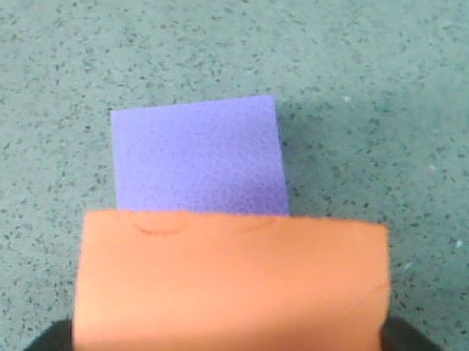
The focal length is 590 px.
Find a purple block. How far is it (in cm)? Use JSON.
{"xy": [206, 156], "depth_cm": 21.7}
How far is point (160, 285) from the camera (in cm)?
11.1
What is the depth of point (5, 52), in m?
0.300
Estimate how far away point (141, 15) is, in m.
0.300
